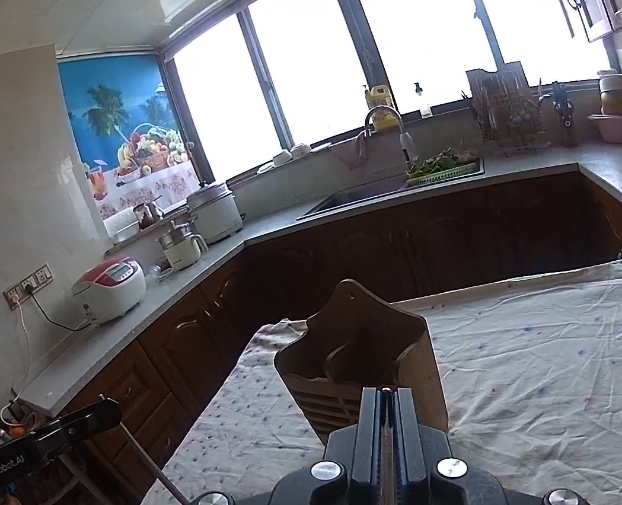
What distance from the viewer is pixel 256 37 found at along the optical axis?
205.7 cm

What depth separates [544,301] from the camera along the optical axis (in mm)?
471

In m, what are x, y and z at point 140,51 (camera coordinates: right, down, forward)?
(-1.263, -1.431, 2.099)

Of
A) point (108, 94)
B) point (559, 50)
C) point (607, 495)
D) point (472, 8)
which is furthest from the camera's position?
point (108, 94)

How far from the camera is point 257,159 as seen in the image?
93.46 inches

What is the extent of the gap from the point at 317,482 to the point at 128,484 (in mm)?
1226

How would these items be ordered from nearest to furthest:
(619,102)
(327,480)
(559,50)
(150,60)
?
(327,480)
(619,102)
(559,50)
(150,60)

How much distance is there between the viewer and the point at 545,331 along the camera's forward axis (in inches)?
16.26

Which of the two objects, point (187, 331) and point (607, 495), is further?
point (187, 331)

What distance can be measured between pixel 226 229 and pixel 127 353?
102.9cm

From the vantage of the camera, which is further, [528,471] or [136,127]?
[136,127]

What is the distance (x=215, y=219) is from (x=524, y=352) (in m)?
1.784

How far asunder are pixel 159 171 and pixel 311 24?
127.3 centimetres

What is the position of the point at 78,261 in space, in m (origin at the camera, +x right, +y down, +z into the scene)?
(-1.117, -0.001, 1.487)

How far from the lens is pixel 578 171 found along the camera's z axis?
0.981 meters

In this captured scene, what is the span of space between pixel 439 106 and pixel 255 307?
1356 millimetres

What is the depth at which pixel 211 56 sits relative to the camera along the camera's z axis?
7.257ft

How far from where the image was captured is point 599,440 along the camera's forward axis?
229 millimetres

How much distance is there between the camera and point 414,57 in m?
1.739

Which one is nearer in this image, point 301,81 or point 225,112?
point 301,81

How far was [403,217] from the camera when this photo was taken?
134.0 centimetres

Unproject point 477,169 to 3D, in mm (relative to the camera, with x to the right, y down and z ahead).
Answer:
(631, -344, 1302)

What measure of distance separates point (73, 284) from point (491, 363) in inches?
66.72
